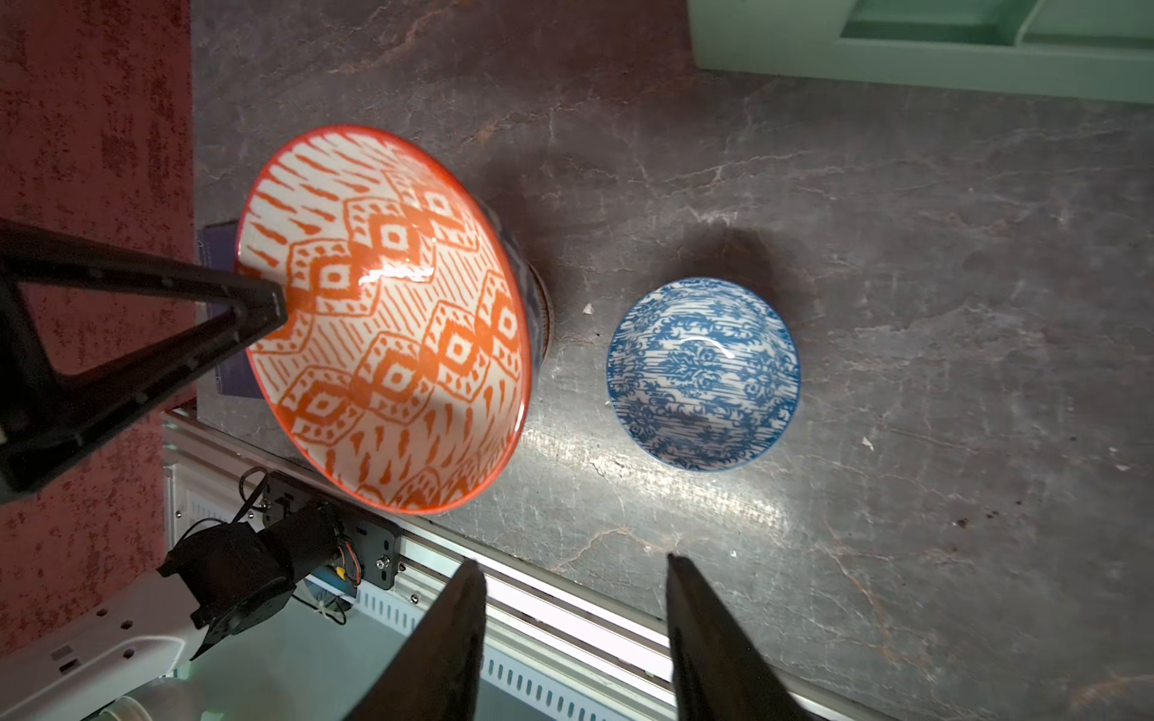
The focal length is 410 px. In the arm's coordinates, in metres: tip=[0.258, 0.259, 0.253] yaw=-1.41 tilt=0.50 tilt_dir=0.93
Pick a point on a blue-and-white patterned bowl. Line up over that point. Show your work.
Blue-and-white patterned bowl: pixel (703, 371)
Going straight down, the gripper lands at: (678, 392)
Gap right in the picture ≈ 0.018 m
Gap up in the picture ≈ 0.015 m
Picture right, in the arm's axes = (cos(yaw), sin(yaw)) = (cos(-1.41), sin(-1.41)) = (0.160, -0.987)
Picture up, in the arm's axes = (-sin(yaw), cos(yaw)) = (0.987, 0.160)
Move = gap right × picture right + gap up × picture up = 0.018 × (0.160, -0.987) + 0.015 × (0.987, 0.160) = (0.018, -0.015) m
Goal = tip + move = (0.258, 0.259) + (0.018, -0.015) = (0.276, 0.244) m
Length of the move = √(0.018² + (-0.015)²) = 0.023 m
Lined up already (within 0.02 m)? 0.023 ≥ 0.02, so no
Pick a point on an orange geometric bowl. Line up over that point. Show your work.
Orange geometric bowl: pixel (394, 369)
Going straight down, the gripper lands at: (678, 392)
Gap right in the picture ≈ -0.105 m
Gap up in the picture ≈ 0.034 m
Picture right, in the arm's axes = (cos(yaw), sin(yaw)) = (cos(-1.41), sin(-1.41)) = (0.160, -0.987)
Picture up, in the arm's axes = (-sin(yaw), cos(yaw)) = (0.987, 0.160)
Move = gap right × picture right + gap up × picture up = -0.105 × (0.160, -0.987) + 0.034 × (0.987, 0.160) = (0.017, 0.109) m
Goal = tip + move = (0.258, 0.259) + (0.017, 0.109) = (0.275, 0.368) m
Length of the move = √(0.017² + 0.109²) = 0.110 m
Lined up already (within 0.02 m)? 0.110 ≥ 0.02, so no
